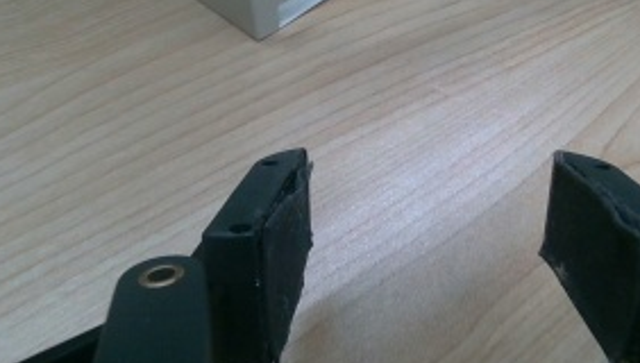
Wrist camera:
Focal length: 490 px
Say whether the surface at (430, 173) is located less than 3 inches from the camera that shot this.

no

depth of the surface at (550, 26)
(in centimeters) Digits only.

17.4

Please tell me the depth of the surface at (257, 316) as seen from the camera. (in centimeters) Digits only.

7.4

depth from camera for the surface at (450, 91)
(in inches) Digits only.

6.2

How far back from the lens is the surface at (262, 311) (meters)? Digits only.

0.074

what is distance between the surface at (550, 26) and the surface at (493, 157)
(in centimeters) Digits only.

7.1

